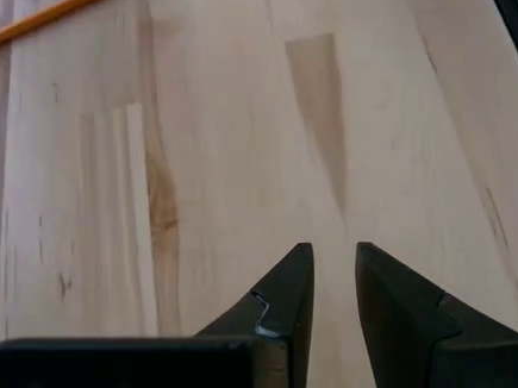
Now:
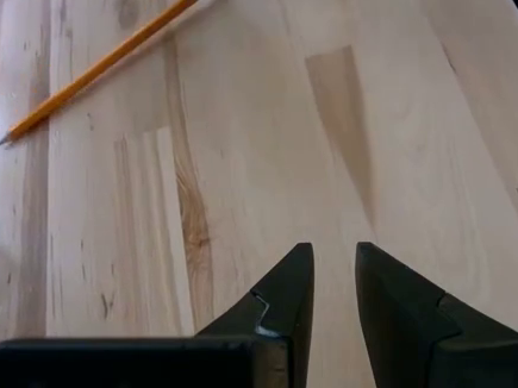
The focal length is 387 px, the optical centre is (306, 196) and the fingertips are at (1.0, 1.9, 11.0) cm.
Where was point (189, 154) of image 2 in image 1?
[160, 132]
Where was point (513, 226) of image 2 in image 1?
[481, 225]
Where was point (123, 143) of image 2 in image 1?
[90, 117]
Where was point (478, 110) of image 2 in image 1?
[454, 108]
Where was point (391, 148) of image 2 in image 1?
[366, 139]
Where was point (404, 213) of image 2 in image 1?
[375, 205]
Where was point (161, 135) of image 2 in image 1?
[131, 111]
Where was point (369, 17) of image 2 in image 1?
[353, 5]
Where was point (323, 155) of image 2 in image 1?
[298, 142]
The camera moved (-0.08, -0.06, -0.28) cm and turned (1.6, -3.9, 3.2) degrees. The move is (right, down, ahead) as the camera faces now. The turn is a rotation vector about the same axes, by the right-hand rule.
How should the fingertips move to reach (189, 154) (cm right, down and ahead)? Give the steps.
In image 1: (160, 132)
Lens distortion: small
Without the rotation = (160, 132) rotated by (-1.6, 3.9, -3.2) degrees = (187, 152)
Disparity in x = 187 − 189 = -2 px, too small to triangulate
Estimated depth ≈ 24.7 cm
Right of the camera = (x − centre x) × depth ÷ focal length = (189 − 306) × 24.7 ÷ 387 = -7.5 cm
Down from the camera = (y − centre y) × depth ÷ focal length = (154 − 196) × 24.7 ÷ 387 = -2.7 cm
From the fingertips = (right, down, depth) − fingertips = (-7.5, -2.7, 24.7) − (1.0, 1.9, 11.0) = (-8.5, -4.6, 13.7) cm
Between the fingers? no
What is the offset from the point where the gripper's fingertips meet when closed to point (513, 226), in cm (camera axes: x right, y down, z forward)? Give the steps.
In image 1: (481, 225)
Lens distortion: small
Without the rotation = (481, 225) rotated by (-1.6, 3.9, -3.2) degrees = (516, 226)
Disparity in x = 516 − 513 = 3 px, too small to triangulate
Estimated depth ≈ 20.6 cm
Right of the camera ≈ 11.2 cm
Down from the camera ≈ 1.6 cm
From the fingertips = (right, down, depth) − fingertips = (11.2, 1.6, 20.6) − (1.0, 1.9, 11.0) = (10.2, -0.3, 9.6) cm
Between the fingers? no
